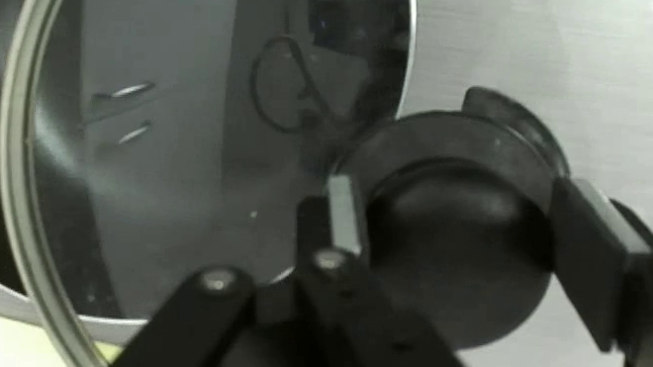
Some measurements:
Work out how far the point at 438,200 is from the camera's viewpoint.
164 mm.
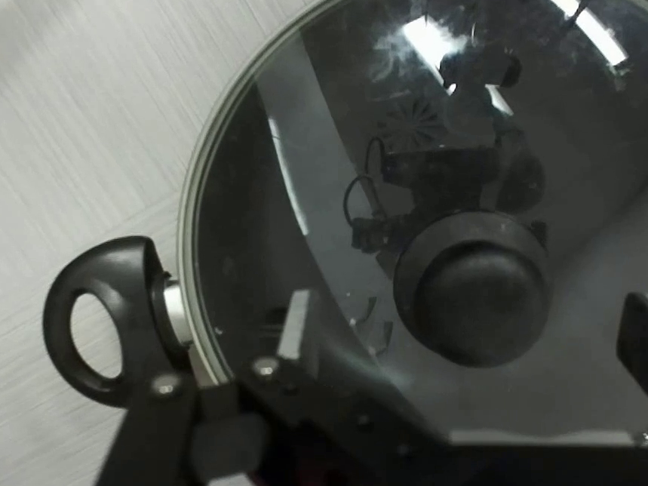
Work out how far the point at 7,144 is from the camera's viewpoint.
376 mm.
